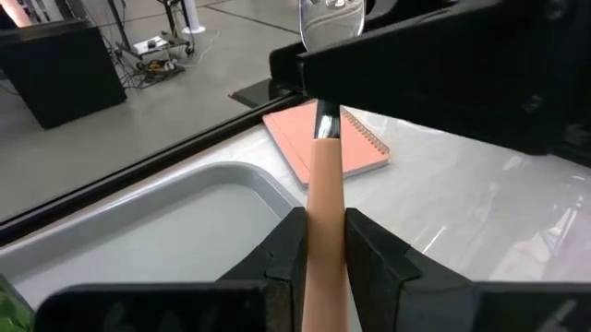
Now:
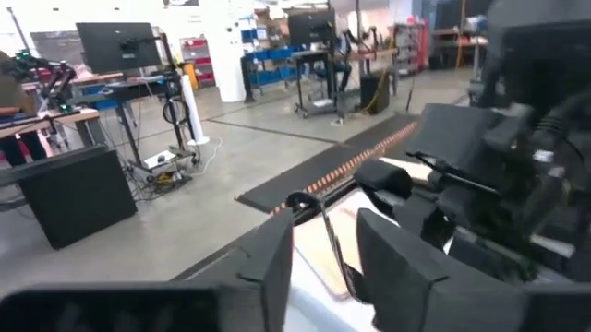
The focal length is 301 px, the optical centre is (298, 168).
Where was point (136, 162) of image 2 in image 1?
[124, 46]
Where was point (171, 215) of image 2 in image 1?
[162, 106]
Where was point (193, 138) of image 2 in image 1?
[188, 26]
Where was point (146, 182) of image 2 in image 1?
[136, 69]
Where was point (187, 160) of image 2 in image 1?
[181, 50]
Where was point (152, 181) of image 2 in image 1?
[143, 68]
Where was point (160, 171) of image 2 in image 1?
[151, 59]
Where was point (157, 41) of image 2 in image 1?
out of view
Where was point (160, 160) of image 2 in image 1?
[150, 45]
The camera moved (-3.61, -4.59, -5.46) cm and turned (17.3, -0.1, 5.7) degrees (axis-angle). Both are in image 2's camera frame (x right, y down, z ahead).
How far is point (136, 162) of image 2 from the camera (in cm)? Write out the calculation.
Same point in image 1: (124, 46)
Lens distortion: small
Without the rotation = (124, 46) rotated by (-17.3, 0.1, -5.7) degrees = (129, 159)
Shift in x = 129 - 136 = -7 px, too small to triangulate
Depth ≈ 303.9 cm
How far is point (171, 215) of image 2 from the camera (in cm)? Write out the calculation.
Same point in image 1: (162, 106)
Lens distortion: small
Without the rotation = (162, 106) rotated by (-17.3, 0.1, -5.7) degrees = (163, 211)
Shift in x = 163 - 171 = -8 px, too small to triangulate
Depth ≈ 238.5 cm
